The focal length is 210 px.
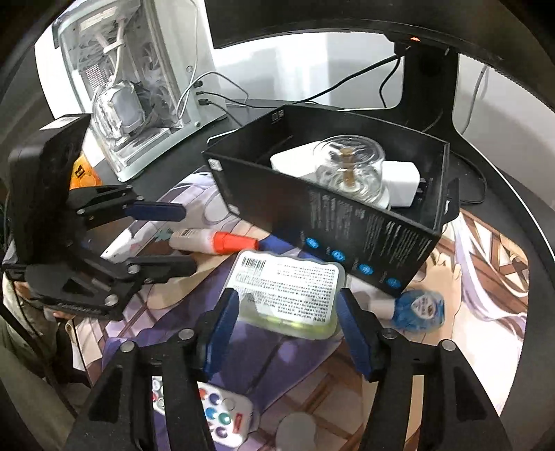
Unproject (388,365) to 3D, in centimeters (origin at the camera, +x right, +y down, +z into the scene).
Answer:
(3.5, 4.3, 5.8)

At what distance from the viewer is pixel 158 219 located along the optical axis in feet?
0.572

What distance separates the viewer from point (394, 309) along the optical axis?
119 mm

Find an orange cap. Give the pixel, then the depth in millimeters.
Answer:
(232, 243), 165 millimeters

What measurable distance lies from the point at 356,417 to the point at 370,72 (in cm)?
62.0

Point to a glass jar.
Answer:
(350, 167)

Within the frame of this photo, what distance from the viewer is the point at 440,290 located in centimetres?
13.0

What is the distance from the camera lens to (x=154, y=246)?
7.80 inches

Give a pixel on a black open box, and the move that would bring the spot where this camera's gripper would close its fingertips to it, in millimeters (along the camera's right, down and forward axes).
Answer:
(333, 214), offset (24, -51, -14)

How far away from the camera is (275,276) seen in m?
0.139

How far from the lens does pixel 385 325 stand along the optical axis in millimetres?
123

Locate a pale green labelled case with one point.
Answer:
(287,288)

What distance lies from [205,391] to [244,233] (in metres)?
0.135

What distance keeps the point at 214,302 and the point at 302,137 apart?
19.4 centimetres

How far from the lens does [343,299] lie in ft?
0.340

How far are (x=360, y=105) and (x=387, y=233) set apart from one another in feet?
1.764

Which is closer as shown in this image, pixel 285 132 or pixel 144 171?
pixel 285 132

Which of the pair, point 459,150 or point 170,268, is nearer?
point 170,268

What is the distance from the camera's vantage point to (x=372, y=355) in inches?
2.59

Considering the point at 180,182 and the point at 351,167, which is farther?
the point at 180,182

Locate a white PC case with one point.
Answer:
[128, 87]

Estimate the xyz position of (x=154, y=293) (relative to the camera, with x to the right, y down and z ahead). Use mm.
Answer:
(-121, 48, 163)
